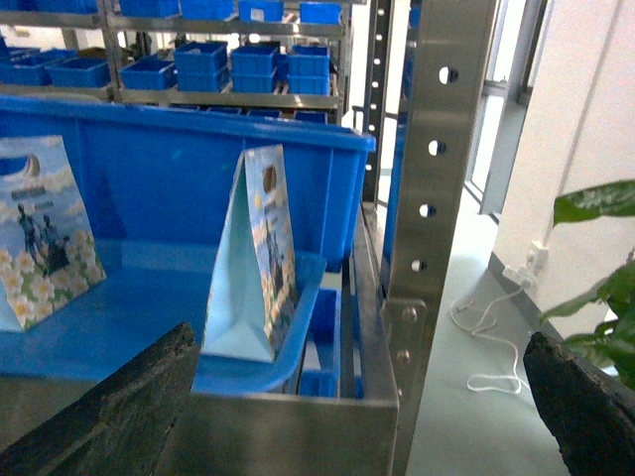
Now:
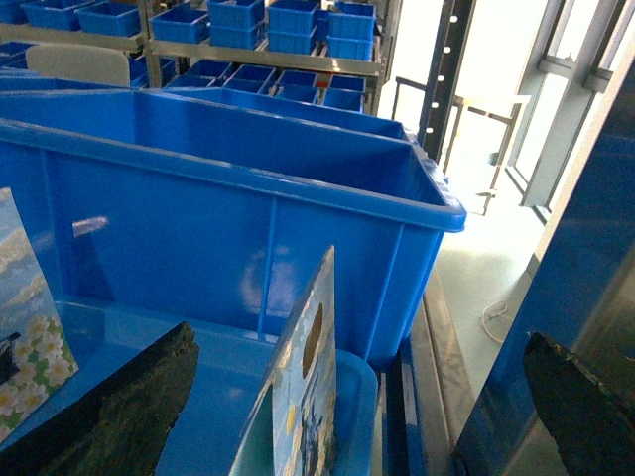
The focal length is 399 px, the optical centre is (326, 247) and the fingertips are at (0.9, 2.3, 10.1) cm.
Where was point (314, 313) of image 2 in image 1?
[268, 163]
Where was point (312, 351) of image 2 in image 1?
[269, 184]
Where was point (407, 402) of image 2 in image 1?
[351, 281]
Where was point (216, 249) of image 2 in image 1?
[202, 185]
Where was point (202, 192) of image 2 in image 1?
[190, 142]
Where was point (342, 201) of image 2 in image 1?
[290, 135]
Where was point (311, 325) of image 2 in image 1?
[266, 166]
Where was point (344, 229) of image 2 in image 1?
[293, 158]
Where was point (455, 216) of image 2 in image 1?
[368, 140]
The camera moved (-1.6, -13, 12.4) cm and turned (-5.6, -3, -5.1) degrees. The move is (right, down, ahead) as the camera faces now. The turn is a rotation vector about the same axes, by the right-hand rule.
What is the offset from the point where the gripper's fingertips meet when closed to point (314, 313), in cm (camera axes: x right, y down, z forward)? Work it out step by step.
Same point in image 1: (268, 163)
Lens distortion: small
With the camera's turn undone = (268, 163) rotated by (5.6, 3, 5.1) degrees = (298, 118)
Parallax in y = 118 - 313 = -195 px
Pixels from centre = 118 - 247 = -129 px
Depth = (focal length * move down - pixels from centre * move ahead) / parallax = (399 * (-13) - (-129) * 12.4) / (-195) = (-5187 - (-1599.6)) / (-195) = -3587.4 / (-195) = 18.4 cm
Right of the camera = (x - centre x) * depth / focal length = (314 - 326) * 18.4 / 399 = -0.6 cm
Down from the camera = (y - centre y) * depth / focal length = (313 - 247) * 18.4 / 399 = 3.0 cm
Offset = (right, down, depth) - fingertips = (-0.6, 3.0, 18.4) - (0.9, 2.3, 10.1) = (-1.5, 0.7, 8.3) cm
Would closing now pinch that exact spot? no
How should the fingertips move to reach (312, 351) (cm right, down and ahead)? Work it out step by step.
Same point in image 1: (269, 184)
Lens distortion: small
With the camera's turn undone = (269, 184) rotated by (5.6, 3, 5.1) degrees = (297, 140)
Parallax in y = 140 - 351 = -211 px
Pixels from centre = 140 - 247 = -107 px
Depth = (focal length * move down - pixels from centre * move ahead) / parallax = (399 * (-13) - (-107) * 12.4) / (-211) = (-5187 - (-1326.8)) / (-211) = -3860.2 / (-211) = 18.3 cm
Right of the camera = (x - centre x) * depth / focal length = (312 - 326) * 18.3 / 399 = -0.6 cm
Down from the camera = (y - centre y) * depth / focal length = (351 - 247) * 18.3 / 399 = 4.8 cm
Offset = (right, down, depth) - fingertips = (-0.6, 4.8, 18.3) - (0.9, 2.3, 10.1) = (-1.5, 2.5, 8.2) cm
Would closing now pinch that exact spot? no
